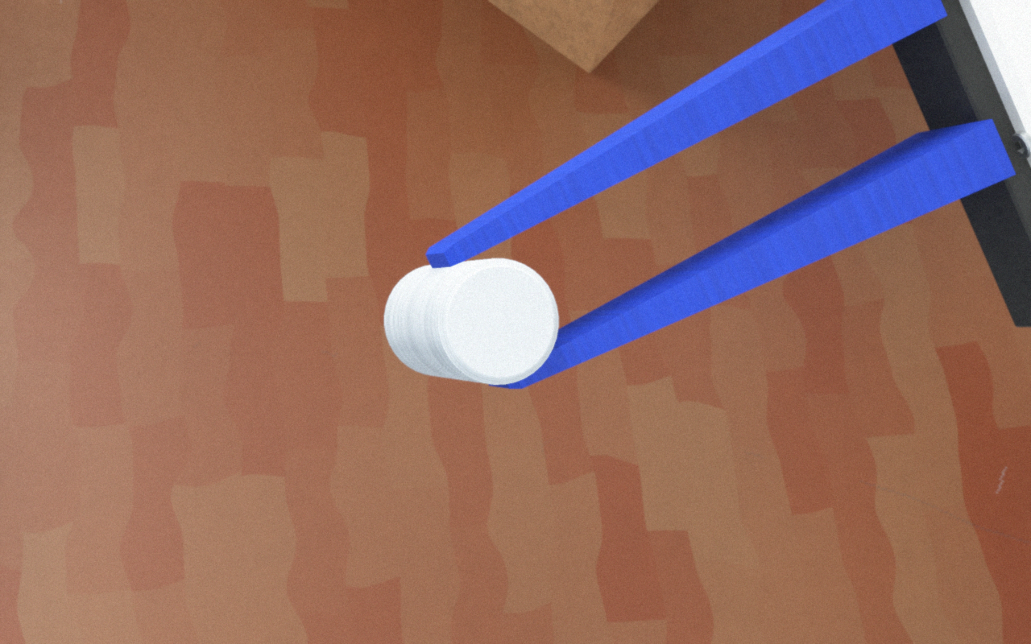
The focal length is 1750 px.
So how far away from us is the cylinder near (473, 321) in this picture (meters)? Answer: 0.270 m.
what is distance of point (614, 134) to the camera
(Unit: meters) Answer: 0.303 m.
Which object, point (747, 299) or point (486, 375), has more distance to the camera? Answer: Point (747, 299).
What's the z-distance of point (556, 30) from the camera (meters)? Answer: 0.519 m.
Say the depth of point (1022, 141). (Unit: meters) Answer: 0.308 m.
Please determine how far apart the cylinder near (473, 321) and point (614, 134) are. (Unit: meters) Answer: 0.052 m.
